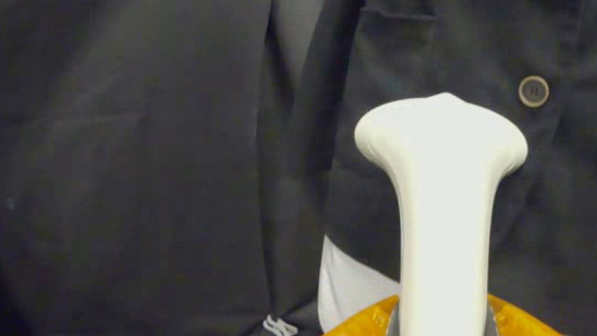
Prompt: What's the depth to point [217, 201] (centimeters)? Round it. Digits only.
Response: 99

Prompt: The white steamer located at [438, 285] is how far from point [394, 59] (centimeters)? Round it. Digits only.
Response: 21

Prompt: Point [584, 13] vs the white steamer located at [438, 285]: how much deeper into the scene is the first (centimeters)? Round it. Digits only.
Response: 5

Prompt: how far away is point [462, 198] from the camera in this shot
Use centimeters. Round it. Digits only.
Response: 12

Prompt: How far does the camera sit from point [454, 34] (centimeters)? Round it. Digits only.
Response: 22

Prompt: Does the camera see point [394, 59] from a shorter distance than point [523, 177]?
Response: no

